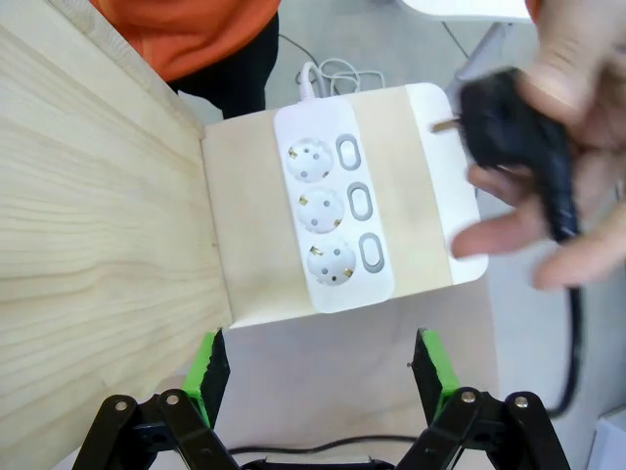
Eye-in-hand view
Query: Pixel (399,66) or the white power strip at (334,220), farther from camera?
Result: Pixel (399,66), I'd say.
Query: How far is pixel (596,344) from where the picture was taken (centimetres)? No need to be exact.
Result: I'd say 123 centimetres.
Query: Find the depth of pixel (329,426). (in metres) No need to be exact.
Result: Roughly 0.36 metres.
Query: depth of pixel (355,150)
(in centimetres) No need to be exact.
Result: 28 centimetres.
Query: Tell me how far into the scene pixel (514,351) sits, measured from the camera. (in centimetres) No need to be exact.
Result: Its depth is about 125 centimetres.
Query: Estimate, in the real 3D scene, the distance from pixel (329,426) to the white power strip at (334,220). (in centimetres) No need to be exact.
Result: It's about 24 centimetres.
